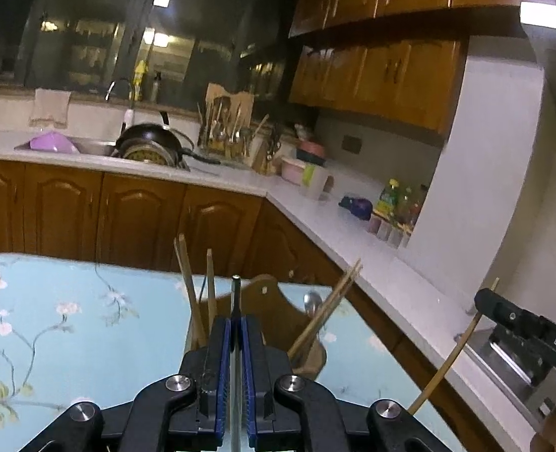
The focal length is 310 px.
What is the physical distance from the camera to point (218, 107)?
149.5 cm

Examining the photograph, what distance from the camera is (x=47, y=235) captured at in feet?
3.481

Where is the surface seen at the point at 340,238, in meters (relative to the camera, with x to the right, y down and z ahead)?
(0.210, 0.040, 1.037)

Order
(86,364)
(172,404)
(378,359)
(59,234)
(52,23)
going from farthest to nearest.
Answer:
1. (52,23)
2. (59,234)
3. (378,359)
4. (86,364)
5. (172,404)

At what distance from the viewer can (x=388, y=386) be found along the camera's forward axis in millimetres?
478

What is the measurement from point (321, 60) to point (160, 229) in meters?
1.269

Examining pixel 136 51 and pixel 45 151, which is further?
pixel 136 51

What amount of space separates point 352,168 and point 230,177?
72.4 cm

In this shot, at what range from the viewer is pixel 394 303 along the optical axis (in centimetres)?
68.9

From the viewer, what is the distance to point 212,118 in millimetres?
1508

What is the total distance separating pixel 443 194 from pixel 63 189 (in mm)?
1408

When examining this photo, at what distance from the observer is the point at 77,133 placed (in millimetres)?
1394

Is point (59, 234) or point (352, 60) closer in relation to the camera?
point (59, 234)

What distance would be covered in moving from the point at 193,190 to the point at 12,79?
1425 mm

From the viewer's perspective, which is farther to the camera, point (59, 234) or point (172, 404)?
point (59, 234)

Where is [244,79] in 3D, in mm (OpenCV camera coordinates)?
(-184, -929, 1812)

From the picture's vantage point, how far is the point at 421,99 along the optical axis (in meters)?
0.971

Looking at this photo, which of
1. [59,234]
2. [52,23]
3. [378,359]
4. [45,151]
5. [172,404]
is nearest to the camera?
[172,404]

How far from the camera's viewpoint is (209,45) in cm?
165.2

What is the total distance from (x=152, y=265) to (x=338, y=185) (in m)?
1.126

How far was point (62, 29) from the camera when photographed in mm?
1239

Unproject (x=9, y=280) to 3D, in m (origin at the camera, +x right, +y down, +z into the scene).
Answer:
(-0.456, 0.087, 0.380)

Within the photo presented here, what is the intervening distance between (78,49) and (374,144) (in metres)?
1.779
